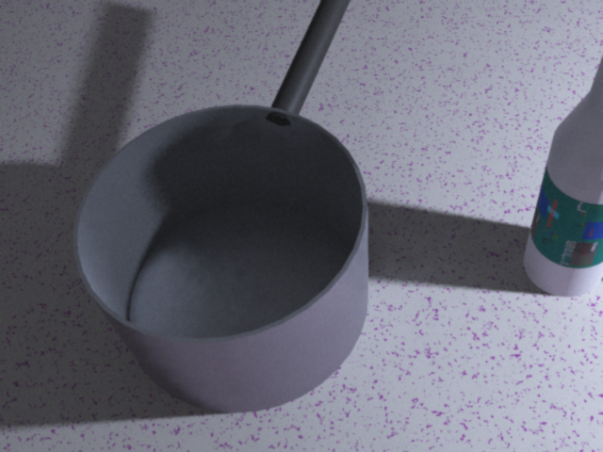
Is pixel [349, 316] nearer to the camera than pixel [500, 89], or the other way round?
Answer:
pixel [349, 316]
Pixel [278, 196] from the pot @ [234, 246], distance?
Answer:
around 0.058 m
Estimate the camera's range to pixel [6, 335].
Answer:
around 0.595 m
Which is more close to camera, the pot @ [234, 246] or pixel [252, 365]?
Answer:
pixel [252, 365]
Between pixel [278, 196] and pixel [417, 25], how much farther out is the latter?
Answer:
around 0.132 m
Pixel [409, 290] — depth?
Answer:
around 0.581 m
